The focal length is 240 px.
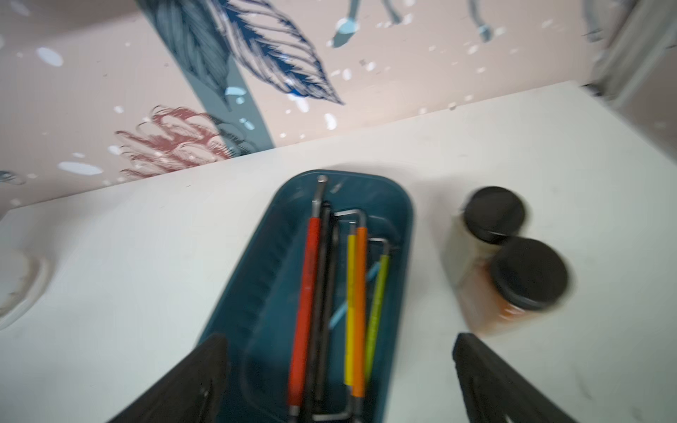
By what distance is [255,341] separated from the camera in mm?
258

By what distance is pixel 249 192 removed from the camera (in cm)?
39.0

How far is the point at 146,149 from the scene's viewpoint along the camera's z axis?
1.441ft

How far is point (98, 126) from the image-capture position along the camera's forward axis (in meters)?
0.40

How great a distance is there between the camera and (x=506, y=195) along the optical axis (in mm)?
196

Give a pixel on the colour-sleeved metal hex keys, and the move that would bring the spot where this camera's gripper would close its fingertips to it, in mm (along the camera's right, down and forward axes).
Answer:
(305, 293), offset (-34, 31, 153)

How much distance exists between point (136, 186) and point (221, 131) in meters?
0.19

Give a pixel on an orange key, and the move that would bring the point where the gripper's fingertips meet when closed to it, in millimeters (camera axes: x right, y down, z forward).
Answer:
(360, 311), offset (23, 45, 145)

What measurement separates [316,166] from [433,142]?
192mm

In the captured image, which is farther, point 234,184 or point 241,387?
point 234,184

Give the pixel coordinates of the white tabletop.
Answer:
(147, 256)

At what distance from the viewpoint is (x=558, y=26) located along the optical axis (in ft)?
1.13

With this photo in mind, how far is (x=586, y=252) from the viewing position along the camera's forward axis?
25.2 centimetres

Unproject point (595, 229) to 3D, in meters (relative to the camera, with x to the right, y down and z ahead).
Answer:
(0.287, 0.020, 0.263)

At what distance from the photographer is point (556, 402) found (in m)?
0.20

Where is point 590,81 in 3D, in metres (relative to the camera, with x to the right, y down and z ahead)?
(0.414, -0.196, 0.387)

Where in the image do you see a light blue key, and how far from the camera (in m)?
(339, 316), 0.254 m

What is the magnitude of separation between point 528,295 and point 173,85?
1.666ft

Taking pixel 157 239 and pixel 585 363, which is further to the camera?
pixel 157 239

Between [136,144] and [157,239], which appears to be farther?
[136,144]

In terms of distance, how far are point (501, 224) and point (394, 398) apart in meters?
0.17
